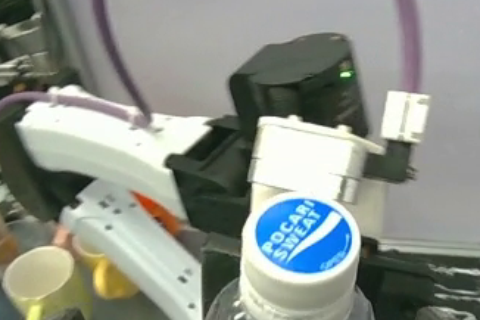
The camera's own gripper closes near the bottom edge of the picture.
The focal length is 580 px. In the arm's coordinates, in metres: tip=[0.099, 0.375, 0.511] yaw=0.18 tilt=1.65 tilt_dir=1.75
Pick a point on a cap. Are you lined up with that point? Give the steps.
Cap: at (299, 257)
Spot straight below the gripper: (244, 315)
Offset right in the image: about 0.015 m
Offset up in the image: about 0.002 m
Image right, in the arm's axes = (cos(yaw), sin(yaw)) = (cos(0.18), sin(0.18)) = (0.984, 0.179)
Image up, in the arm's axes = (-sin(yaw), cos(yaw)) = (-0.179, 0.984)
Move = offset right * image right + offset up * image up = 0.015 * (0.984, 0.179) + 0.002 * (-0.179, 0.984) = (0.014, 0.005) m
New position = tip + move = (0.099, 0.375) + (0.014, 0.005) = (0.113, 0.380) m
Length of the move = sqrt(0.014^2 + 0.005^2) = 0.015 m
Lined up (within 0.02 m)? 0.015 < 0.02, so yes
